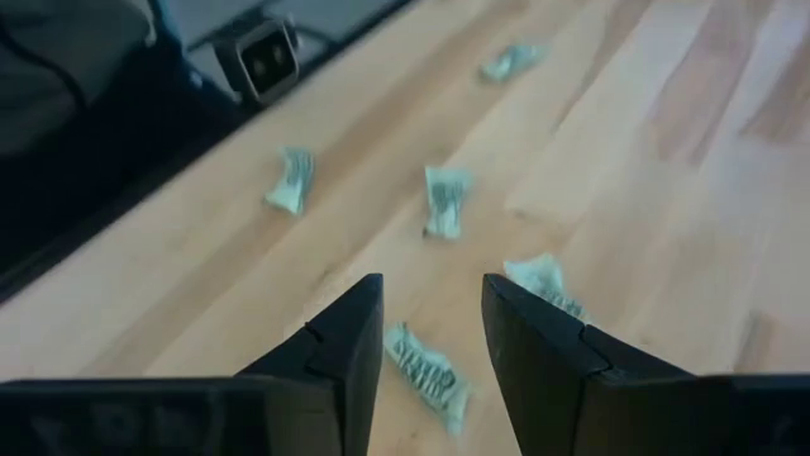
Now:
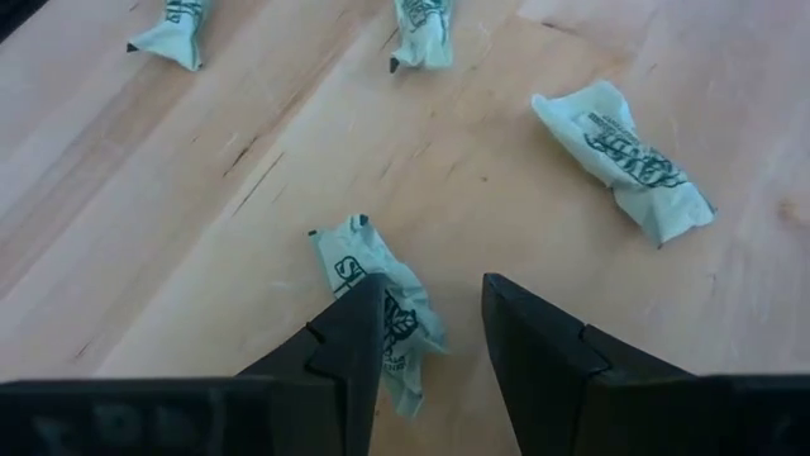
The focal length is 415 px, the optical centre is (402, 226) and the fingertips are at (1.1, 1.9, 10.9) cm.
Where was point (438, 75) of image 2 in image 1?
[450, 242]
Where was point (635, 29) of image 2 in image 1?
[570, 224]
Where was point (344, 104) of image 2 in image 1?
[392, 252]
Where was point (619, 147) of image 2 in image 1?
[552, 297]
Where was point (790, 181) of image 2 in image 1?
[649, 327]
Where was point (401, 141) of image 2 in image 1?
[426, 279]
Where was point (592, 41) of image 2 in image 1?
[544, 229]
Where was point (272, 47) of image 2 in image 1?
[348, 209]
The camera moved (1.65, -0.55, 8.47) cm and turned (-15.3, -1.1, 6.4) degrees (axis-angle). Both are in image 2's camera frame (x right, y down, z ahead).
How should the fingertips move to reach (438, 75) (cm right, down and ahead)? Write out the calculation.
Match in image 1: (450, 242)
Lens distortion: small
With the camera's turn undone = (450, 242) rotated by (15.3, 1.1, -6.4) degrees = (455, 123)
Disparity in y = 123 − 75 = 48 px
Pixels from centre = 123 − 226 = -103 px
Depth = (focal length × move down − pixels from centre × move ahead) / disparity = (415 × (-0.55) − (-103) × 8.47) / 48 = (-228.25 − (-872.41)) / 48 = 644.16 / 48 = 13.4 cm
Right of the camera = (x − centre x) × depth / focal length = (438 − 402) × 13.4 / 415 = 1.2 cm
Down from the camera = (y − centre y) × depth / focal length = (75 − 226) × 13.4 / 415 = -4.9 cm
From the fingertips = (right, down, depth) − fingertips = (1.2, -4.9, 13.4) − (1.1, 1.9, 10.9) = (0.1, -6.8, 2.5) cm
Between the fingers? no
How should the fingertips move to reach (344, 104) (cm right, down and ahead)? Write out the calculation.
Match in image 1: (392, 252)
Lens distortion: small
With the camera's turn undone = (392, 252) rotated by (15.3, 1.1, -6.4) degrees = (397, 141)
Disparity in x = 397 − 344 = 53 px
Pixels from centre = 397 − 402 = -5 px
Depth = (focal length × move right − pixels from centre × move ahead) / disparity = (415 × 1.65 − (-5) × 8.47) / 53 = (684.75 − (-42.35)) / 53 = 727.1 / 53 = 13.7 cm
Right of the camera = (x − centre x) × depth / focal length = (344 − 402) × 13.7 / 415 = -1.9 cm
Down from the camera = (y − centre y) × depth / focal length = (104 − 226) × 13.7 / 415 = -4.0 cm
From the fingertips = (right, down, depth) − fingertips = (-1.9, -4.0, 13.7) − (1.1, 1.9, 10.9) = (-3.0, -5.9, 2.8) cm
Between the fingers? no
